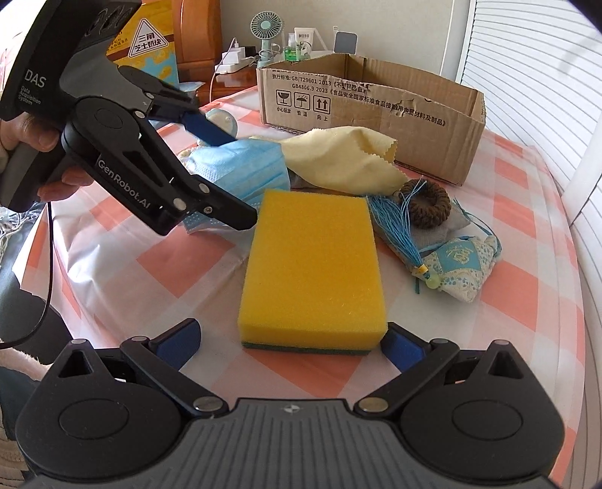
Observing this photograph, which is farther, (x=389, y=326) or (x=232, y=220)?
(x=232, y=220)

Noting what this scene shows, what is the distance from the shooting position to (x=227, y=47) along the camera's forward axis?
83.5cm

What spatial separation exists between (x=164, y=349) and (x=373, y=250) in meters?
0.116

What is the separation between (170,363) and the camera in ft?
0.322

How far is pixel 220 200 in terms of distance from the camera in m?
0.153

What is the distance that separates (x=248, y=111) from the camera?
0.359m

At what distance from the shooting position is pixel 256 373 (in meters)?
0.136

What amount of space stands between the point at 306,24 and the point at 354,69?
1.953ft

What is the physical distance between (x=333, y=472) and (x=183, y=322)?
0.323 feet

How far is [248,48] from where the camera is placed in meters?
0.763

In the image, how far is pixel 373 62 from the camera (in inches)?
15.31

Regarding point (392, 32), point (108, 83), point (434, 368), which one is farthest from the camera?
point (392, 32)

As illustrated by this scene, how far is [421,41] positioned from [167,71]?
0.849 metres

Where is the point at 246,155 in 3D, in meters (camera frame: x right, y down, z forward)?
(-0.031, -0.071, 0.181)

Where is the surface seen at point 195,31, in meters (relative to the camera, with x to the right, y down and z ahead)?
(-0.311, -0.729, 0.643)

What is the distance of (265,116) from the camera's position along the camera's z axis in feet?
1.033

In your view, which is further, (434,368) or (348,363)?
(348,363)

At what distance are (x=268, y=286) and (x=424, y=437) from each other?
0.103 metres

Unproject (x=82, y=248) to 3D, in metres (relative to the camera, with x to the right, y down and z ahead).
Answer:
(-0.182, -0.009, 0.195)

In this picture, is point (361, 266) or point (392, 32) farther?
point (392, 32)

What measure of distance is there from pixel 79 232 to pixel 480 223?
371 millimetres

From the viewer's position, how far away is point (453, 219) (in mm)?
199

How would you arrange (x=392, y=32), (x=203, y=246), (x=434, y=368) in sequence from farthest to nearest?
(x=392, y=32) > (x=203, y=246) > (x=434, y=368)
